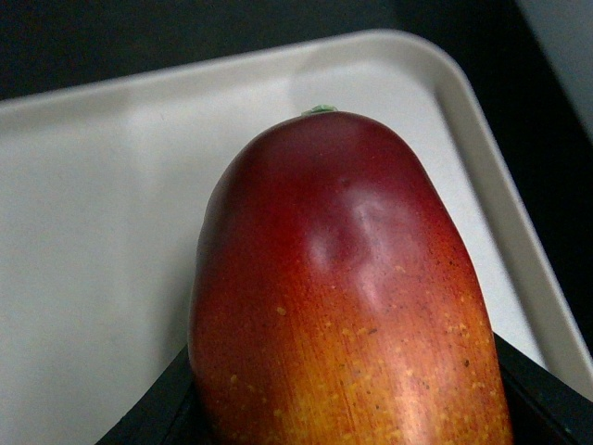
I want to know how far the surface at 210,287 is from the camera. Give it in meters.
0.069m

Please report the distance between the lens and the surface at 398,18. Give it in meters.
0.161m

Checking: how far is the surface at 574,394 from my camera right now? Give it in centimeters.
6.7cm

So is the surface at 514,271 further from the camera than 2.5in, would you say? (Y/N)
Y

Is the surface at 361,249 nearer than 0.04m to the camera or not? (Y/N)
N

